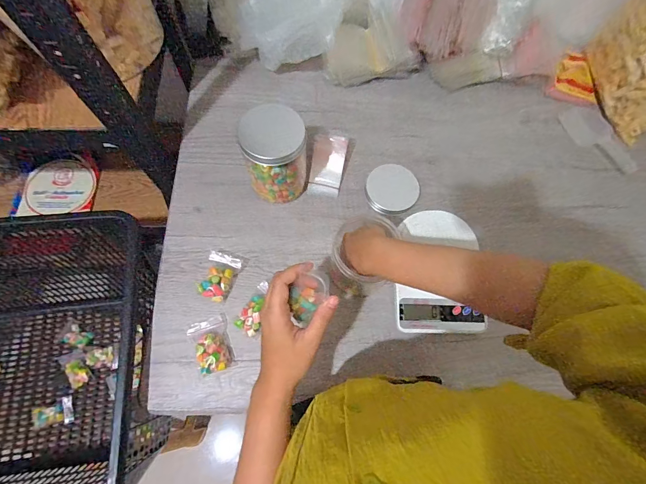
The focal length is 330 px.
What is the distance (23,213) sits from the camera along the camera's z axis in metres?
0.802

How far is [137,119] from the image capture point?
0.477m

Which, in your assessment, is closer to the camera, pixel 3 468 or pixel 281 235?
pixel 281 235

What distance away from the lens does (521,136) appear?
620 mm

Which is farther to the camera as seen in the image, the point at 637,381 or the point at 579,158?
the point at 579,158

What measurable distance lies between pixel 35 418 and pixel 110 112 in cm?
63.0

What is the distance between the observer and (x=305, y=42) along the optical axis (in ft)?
1.852

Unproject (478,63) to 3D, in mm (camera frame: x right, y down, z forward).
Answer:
(286, -328, 604)

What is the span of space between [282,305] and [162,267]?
0.267 meters

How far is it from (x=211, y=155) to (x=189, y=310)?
26.7 centimetres

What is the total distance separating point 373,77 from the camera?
2.013ft

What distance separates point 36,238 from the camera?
753 mm

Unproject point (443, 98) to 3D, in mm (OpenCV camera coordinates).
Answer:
(231, -275, 628)

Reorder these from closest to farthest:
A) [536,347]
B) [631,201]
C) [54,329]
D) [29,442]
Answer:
[536,347] < [631,201] < [29,442] < [54,329]

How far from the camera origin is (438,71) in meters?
0.619

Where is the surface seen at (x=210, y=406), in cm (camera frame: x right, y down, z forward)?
(-14.6, 21.4, 42.7)

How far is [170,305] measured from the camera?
1.541ft

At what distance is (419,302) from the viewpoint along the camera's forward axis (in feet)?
1.540

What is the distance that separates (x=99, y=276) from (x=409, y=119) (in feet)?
2.518

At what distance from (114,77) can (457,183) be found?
1.750 ft

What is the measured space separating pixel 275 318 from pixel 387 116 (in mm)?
455

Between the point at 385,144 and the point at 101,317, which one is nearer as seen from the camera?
the point at 385,144

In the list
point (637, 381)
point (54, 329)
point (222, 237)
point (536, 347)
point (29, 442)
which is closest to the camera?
point (637, 381)
